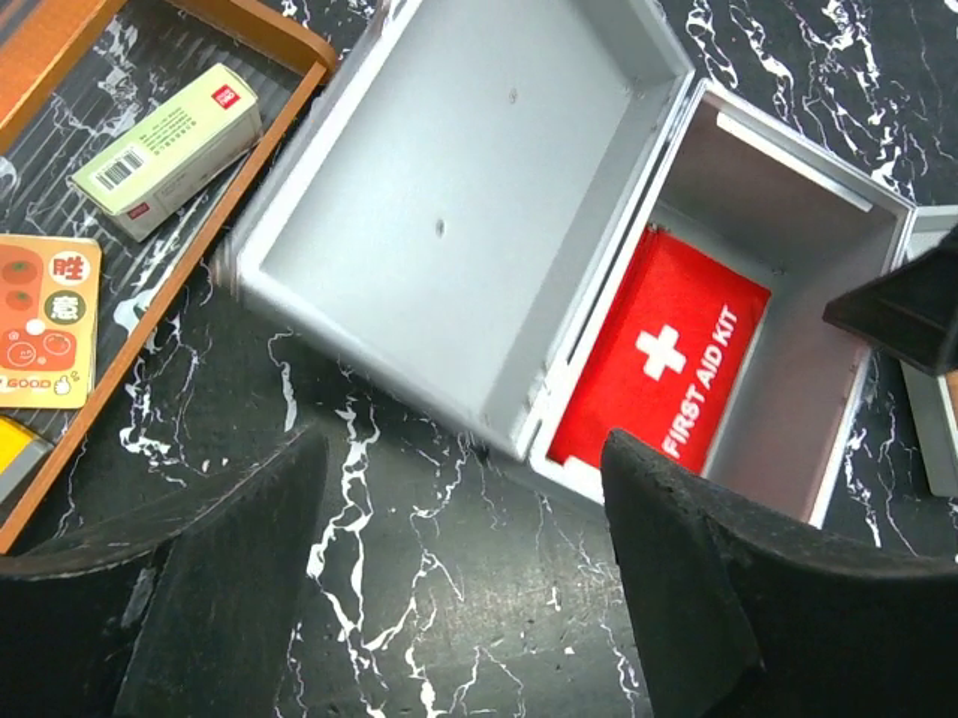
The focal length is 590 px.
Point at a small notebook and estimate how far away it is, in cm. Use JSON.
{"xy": [48, 272], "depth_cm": 35.7}
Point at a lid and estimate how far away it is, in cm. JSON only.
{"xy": [470, 202], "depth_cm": 28.8}
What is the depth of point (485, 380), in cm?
30.2
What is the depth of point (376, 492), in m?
0.39
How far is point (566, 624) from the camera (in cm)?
39.1
